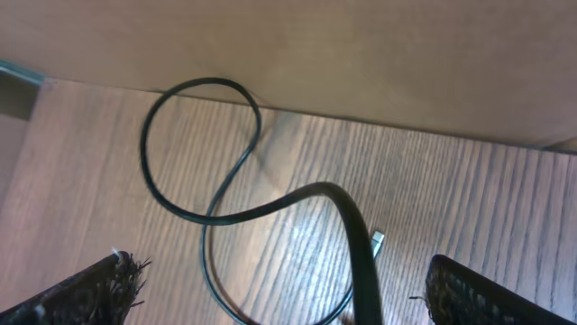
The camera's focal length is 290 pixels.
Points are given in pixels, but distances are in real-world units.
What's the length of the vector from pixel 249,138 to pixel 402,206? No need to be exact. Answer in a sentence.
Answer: The real-world distance between pixel 249,138 and pixel 402,206 is approximately 15 centimetres.
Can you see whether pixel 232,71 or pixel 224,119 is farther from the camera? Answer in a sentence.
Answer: Between pixel 232,71 and pixel 224,119, the object deeper in the scene is pixel 224,119.
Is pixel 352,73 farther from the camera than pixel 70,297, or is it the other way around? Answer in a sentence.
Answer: In terms of distance to the camera, between pixel 352,73 and pixel 70,297 the larger belongs to pixel 352,73.
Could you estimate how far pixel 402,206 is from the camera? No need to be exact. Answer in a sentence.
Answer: Pixel 402,206 sits 23 centimetres from the camera.
